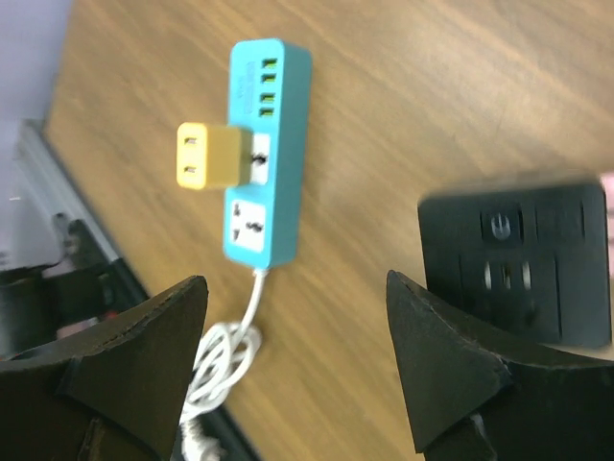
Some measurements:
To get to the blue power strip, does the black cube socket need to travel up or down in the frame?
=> Up
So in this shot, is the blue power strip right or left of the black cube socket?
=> Left
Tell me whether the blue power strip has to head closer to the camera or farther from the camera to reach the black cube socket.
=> Closer
